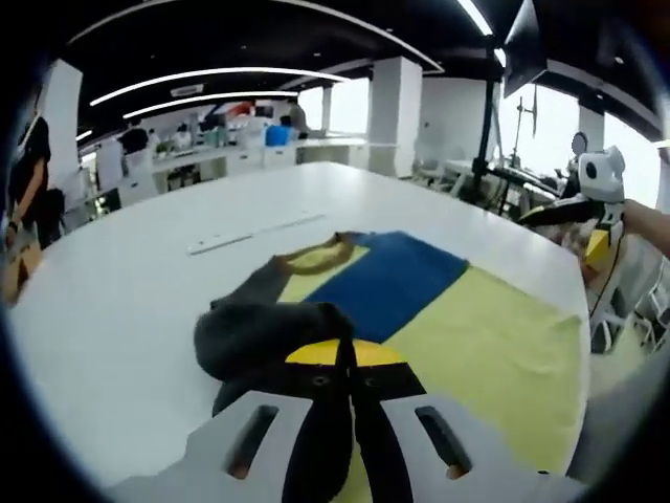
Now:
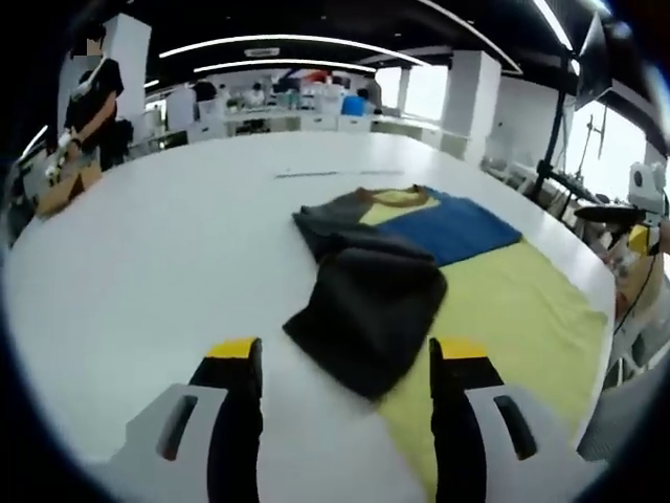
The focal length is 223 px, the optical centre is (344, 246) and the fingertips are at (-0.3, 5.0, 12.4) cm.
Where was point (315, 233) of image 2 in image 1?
[215, 346]
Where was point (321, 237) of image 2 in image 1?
[219, 353]
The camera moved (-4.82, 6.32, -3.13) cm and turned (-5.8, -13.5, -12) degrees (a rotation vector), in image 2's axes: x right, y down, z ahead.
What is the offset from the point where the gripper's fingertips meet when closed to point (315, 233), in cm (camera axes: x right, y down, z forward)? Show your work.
Same point in image 1: (215, 346)
Lens distortion: too large to triangulate
Depth by eye: about 23.5 cm
Right of the camera = (x - centre x) * depth / focal length = (315 - 344) * 23.5 / 223 = -3.1 cm
Down from the camera = (y - centre y) * depth / focal length = (233 - 246) * 23.5 / 223 = -1.4 cm
From the fingertips = (right, down, depth) - fingertips = (-3.1, -1.4, 23.5) - (-0.3, 5.0, 12.4) = (-2.8, -6.4, 11.1) cm
If I closed now, would that point be between the fingertips? no
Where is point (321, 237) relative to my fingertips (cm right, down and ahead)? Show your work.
Same point in image 1: (219, 353)
Lens distortion: too large to triangulate
Depth by eye: about 22.6 cm
Right of the camera = (x - centre x) * depth / focal length = (321 - 344) * 22.6 / 223 = -2.3 cm
Down from the camera = (y - centre y) * depth / focal length = (237 - 246) * 22.6 / 223 = -0.9 cm
From the fingertips = (right, down, depth) - fingertips = (-2.3, -0.9, 22.6) - (-0.3, 5.0, 12.4) = (-2.0, -5.9, 10.2) cm
If I closed now, would that point be between the fingertips? no
